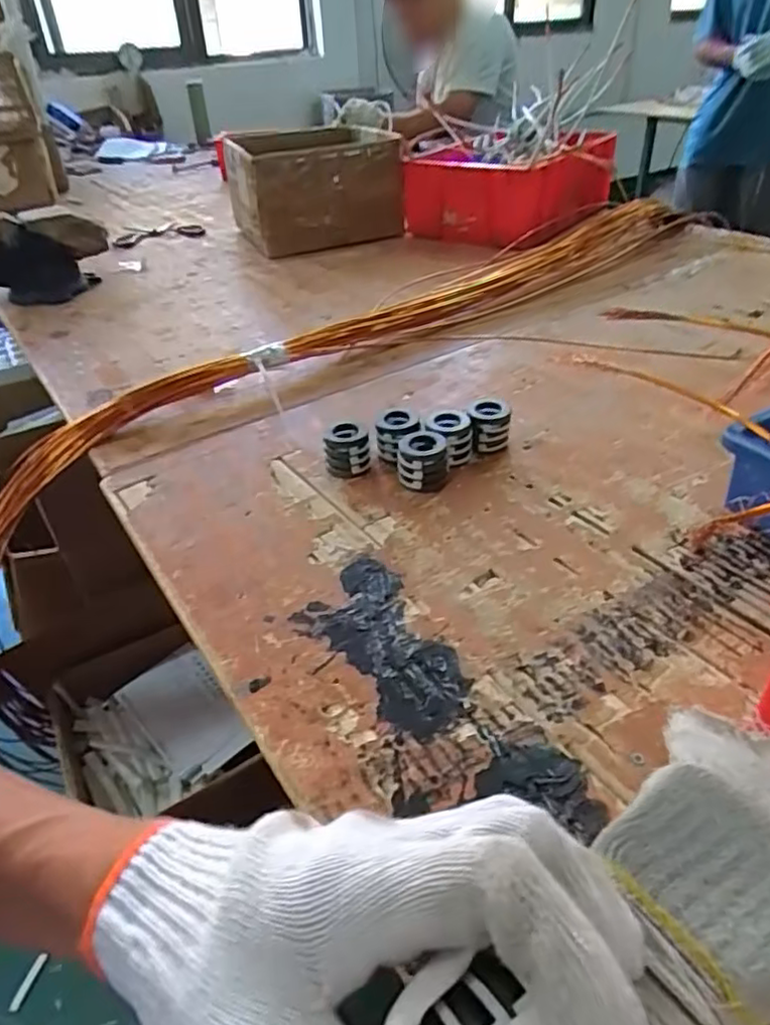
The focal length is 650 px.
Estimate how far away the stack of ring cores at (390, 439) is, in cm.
67.2
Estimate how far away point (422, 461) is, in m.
0.619
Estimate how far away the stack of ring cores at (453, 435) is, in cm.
66.5
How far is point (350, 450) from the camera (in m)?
0.640
